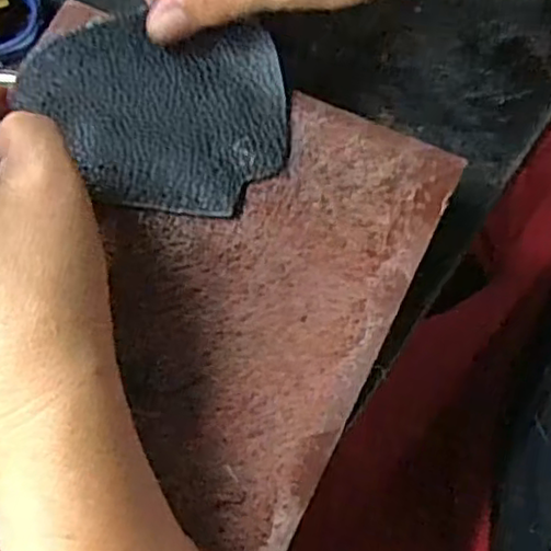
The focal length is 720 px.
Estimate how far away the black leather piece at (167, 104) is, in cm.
28.0
